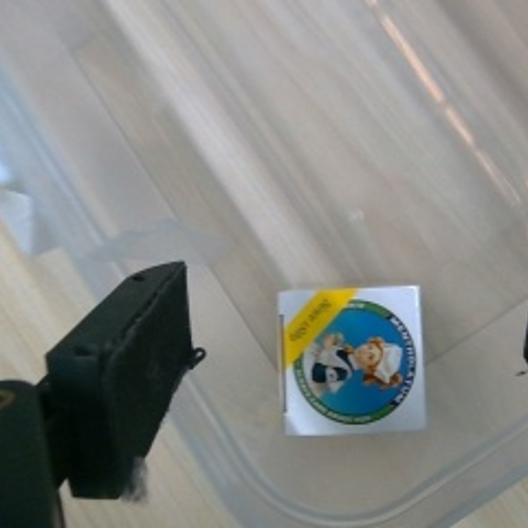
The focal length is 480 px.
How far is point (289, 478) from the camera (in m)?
0.215
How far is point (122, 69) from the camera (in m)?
0.222
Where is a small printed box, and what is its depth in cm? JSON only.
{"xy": [350, 328], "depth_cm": 14.8}
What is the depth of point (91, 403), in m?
0.066
